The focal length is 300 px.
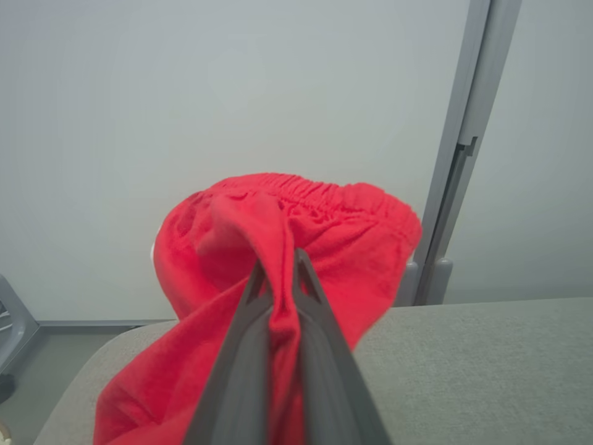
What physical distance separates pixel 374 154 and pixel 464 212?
22.9cm

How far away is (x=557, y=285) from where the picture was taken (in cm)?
69.1

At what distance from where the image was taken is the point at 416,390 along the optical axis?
28.9 centimetres

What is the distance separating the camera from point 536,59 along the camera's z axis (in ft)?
1.53

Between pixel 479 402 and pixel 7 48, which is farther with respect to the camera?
pixel 7 48

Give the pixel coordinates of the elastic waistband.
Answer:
(318, 188)

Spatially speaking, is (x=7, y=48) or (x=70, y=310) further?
(x=70, y=310)

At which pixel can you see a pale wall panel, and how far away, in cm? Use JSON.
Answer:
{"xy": [170, 92], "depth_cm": 45.7}

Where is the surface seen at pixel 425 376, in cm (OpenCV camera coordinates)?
(13.3, 15.7, 30.5)

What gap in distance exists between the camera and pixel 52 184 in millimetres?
513

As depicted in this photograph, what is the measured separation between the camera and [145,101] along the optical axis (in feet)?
1.51

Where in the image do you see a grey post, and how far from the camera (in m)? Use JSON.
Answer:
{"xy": [466, 123], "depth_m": 0.513}

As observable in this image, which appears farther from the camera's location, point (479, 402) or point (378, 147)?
point (378, 147)

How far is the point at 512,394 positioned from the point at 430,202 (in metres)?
0.36

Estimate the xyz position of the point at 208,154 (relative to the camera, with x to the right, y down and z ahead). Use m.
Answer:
(-0.145, -0.113, 0.504)

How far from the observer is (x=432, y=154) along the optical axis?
534 millimetres

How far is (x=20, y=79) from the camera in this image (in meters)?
0.43

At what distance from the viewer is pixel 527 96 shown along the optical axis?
0.49 metres

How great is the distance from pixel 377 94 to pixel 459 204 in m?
0.27

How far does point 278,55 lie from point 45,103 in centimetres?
36.4
